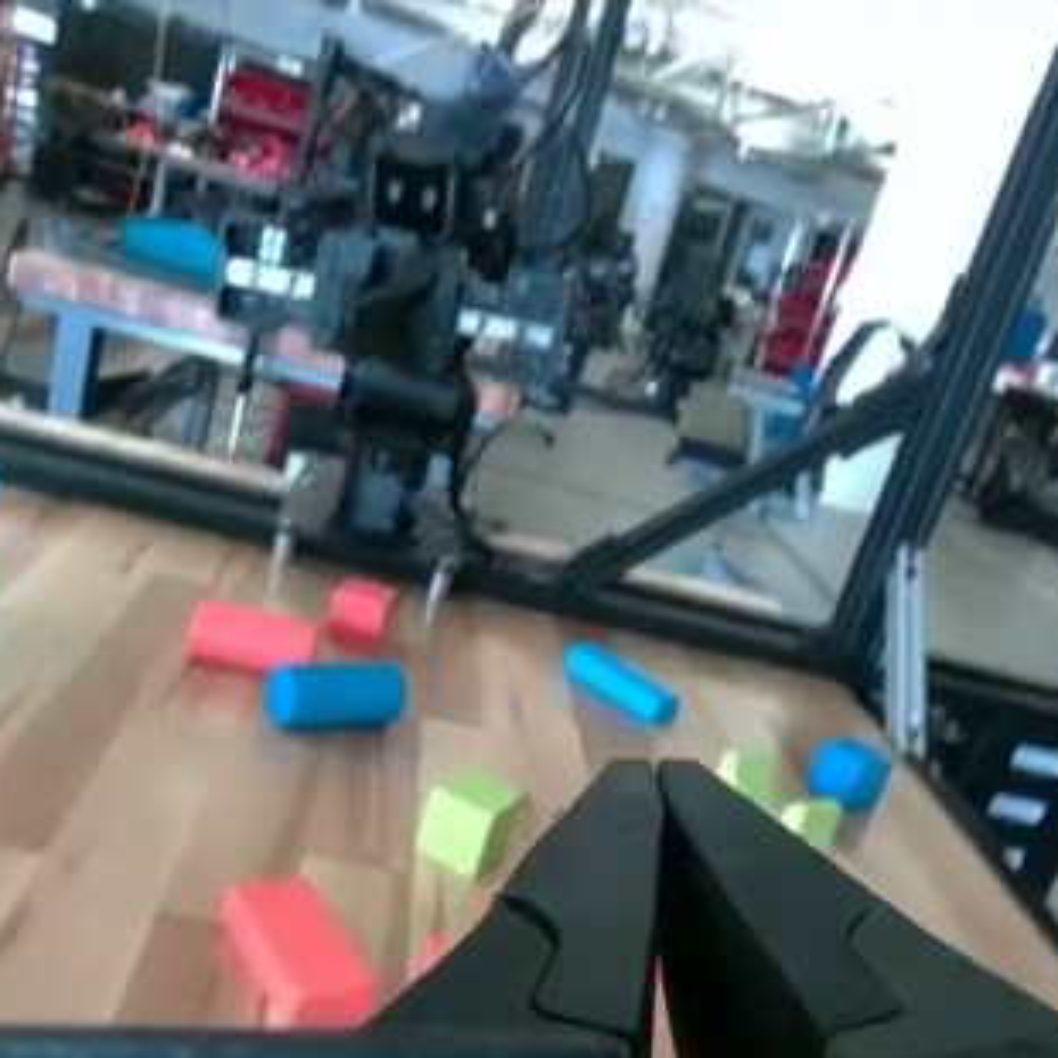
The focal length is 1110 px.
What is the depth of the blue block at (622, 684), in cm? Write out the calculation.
Actual size ≈ 7.9 cm
Edges: (567, 651), (675, 716)
Size in pixels = sqrt((675 - 567)^2 + (716 - 651)^2) = 126 px
Distance from the camera = focal length * actual size / size in pixels = 1110 * 7.9 / 126 = 69.6 cm
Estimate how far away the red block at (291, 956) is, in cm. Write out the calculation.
Actual size ≈ 3.3 cm
Edges: (250, 975), (347, 933)
Size in pixels = sqrt((347 - 250)^2 + (975 - 933)^2) = 106 px
Distance from the camera = focal length * actual size / size in pixels = 1110 * 3.3 / 106 = 34.6 cm
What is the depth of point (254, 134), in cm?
361.3
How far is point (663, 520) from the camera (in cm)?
76.7
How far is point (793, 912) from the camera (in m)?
0.074
